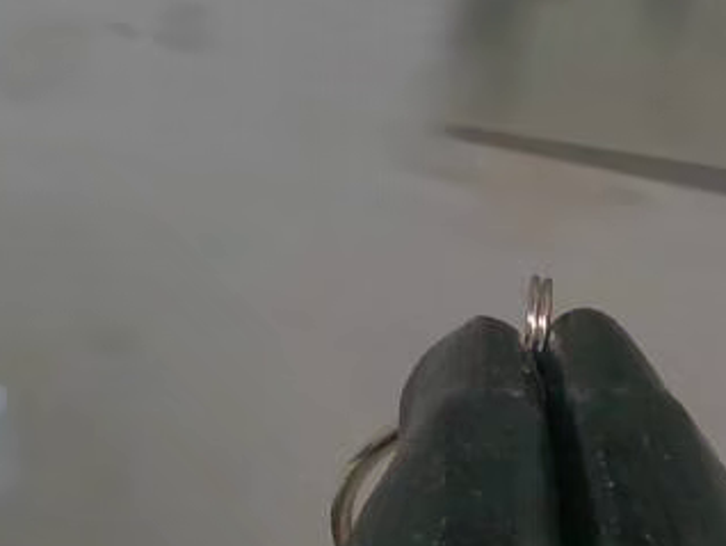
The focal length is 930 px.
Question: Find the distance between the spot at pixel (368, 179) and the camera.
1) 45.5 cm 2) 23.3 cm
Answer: 1) 45.5 cm

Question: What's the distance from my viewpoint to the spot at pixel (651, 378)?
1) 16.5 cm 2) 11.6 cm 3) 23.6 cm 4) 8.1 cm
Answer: 4) 8.1 cm

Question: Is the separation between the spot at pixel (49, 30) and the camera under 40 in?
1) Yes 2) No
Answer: 1) Yes

